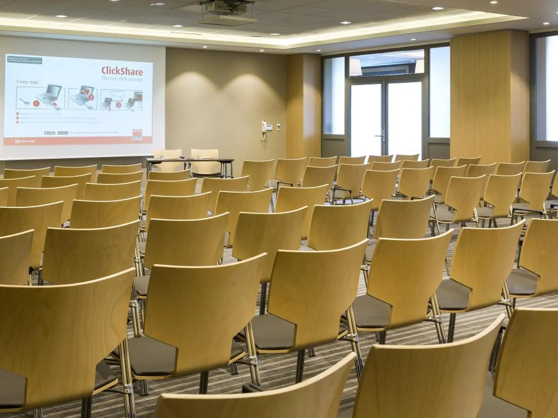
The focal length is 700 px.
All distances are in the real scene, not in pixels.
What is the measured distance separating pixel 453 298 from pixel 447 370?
205 centimetres

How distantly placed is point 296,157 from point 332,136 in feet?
3.39

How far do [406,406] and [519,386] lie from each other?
614mm

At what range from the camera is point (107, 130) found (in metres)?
14.2

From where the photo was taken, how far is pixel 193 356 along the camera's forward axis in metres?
2.67

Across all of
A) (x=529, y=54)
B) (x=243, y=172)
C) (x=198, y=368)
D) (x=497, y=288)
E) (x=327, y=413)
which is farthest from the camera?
(x=529, y=54)

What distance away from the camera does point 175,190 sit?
6284 mm

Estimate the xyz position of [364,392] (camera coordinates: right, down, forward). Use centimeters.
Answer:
(21, 45, 173)

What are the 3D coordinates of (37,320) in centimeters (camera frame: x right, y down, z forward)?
(-79, 36, 228)

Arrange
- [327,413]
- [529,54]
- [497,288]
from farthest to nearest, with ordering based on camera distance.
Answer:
[529,54]
[497,288]
[327,413]

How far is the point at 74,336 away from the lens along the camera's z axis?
92.4 inches

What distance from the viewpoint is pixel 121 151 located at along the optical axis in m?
14.4

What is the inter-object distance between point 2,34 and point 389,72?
26.7 ft

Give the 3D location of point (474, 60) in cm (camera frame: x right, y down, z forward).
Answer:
(369, -281, 1310)

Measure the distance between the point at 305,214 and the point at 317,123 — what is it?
1220 centimetres

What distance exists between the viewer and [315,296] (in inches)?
120

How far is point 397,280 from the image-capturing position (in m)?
3.32

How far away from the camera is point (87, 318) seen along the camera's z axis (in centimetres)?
236

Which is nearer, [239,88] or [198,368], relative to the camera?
[198,368]

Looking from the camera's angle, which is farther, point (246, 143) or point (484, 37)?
point (246, 143)

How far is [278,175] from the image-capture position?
9.63 m

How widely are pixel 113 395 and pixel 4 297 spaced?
5.34ft

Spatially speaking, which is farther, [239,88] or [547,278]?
[239,88]
